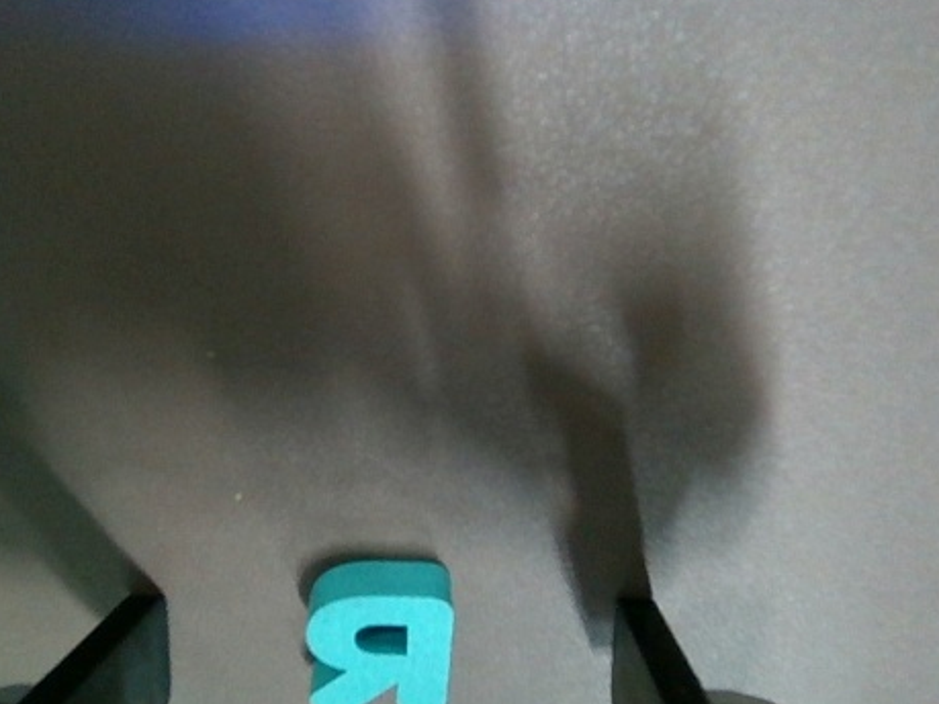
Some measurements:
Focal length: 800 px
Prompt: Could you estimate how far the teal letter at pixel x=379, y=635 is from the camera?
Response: It's 141 millimetres away.

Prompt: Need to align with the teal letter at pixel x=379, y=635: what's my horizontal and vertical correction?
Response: Go 1 millimetre to the left and 11 millimetres up.

